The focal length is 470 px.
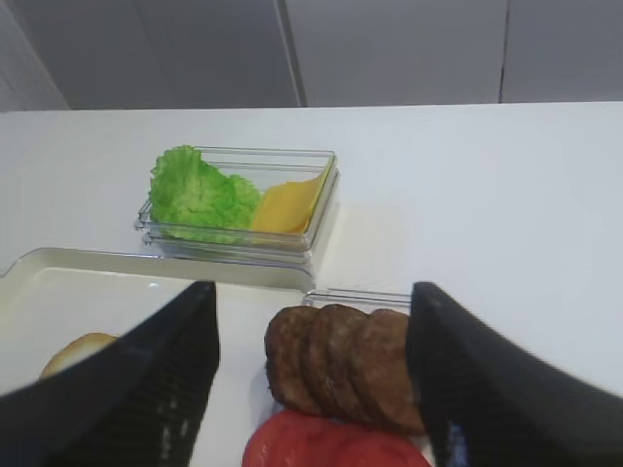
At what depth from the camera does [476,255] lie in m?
0.481

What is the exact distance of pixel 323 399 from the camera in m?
0.354

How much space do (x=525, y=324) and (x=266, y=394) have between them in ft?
0.767

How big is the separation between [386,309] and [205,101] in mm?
971

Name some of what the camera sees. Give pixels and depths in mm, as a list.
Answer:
- yellow cheese (287, 204): 528 mm
- frilly green lettuce (200, 193): 557 mm

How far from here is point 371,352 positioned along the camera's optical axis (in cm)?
35.7

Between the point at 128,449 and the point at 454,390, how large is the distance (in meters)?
0.056

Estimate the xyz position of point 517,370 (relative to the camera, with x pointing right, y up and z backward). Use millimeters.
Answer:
(32, -24, -76)

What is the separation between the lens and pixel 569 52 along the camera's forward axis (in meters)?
0.882

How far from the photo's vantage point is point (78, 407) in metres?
0.062

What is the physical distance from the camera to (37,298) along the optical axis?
542mm

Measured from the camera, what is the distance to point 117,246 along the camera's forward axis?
587 mm

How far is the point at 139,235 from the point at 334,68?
61.8cm

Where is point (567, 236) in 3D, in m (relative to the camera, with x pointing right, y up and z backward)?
(0.252, -0.018, -0.478)

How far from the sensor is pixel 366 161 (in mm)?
621

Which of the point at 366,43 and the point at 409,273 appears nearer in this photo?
the point at 409,273

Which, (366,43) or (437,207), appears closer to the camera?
(437,207)

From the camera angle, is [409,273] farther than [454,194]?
No
